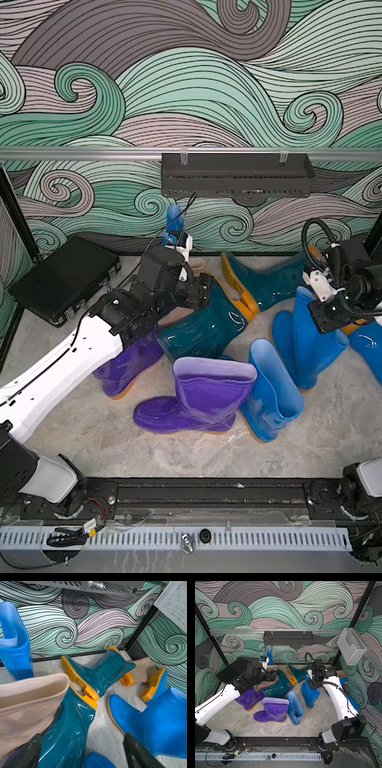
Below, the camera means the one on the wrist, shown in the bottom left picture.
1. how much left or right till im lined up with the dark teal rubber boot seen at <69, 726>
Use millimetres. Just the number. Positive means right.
-41
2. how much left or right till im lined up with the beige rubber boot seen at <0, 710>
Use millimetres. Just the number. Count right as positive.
-106
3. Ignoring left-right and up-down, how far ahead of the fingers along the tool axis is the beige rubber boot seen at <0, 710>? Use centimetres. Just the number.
4
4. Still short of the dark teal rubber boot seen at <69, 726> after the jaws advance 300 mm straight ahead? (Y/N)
N
